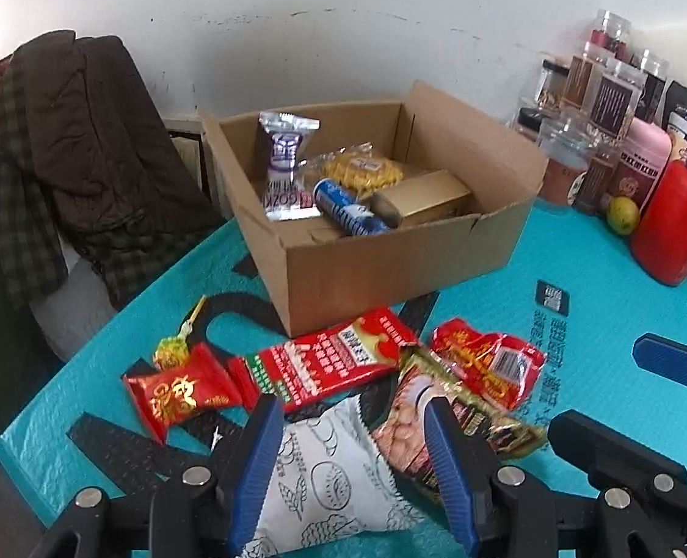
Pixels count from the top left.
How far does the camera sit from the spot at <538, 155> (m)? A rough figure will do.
approximately 0.29 m
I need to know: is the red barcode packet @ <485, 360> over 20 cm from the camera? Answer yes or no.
yes
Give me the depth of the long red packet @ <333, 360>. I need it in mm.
approximately 254 mm
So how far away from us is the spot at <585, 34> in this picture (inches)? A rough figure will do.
approximately 16 in
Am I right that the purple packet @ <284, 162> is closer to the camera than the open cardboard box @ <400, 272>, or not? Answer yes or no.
no
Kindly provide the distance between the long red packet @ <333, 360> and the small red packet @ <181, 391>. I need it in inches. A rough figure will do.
approximately 4 in
